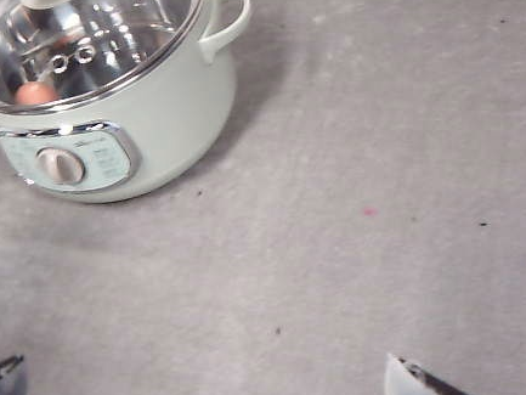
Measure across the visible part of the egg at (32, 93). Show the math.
Actual span ≈ 3.6 cm
Edges: (17, 93), (55, 93)
Span in the image = 55 - 17 = 38 px
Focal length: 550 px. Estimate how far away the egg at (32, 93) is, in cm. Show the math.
Distance from the camera = focal length · actual span / span in the image = 550 · 3.6 / 38 = 52.1 cm
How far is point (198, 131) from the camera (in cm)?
49.4
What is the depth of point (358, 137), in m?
0.514
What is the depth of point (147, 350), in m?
0.452
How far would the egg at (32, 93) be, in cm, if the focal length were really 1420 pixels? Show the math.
Distance from the camera = focal length · actual span / span in the image = 1420 · 3.6 / 38 = 134.5 cm
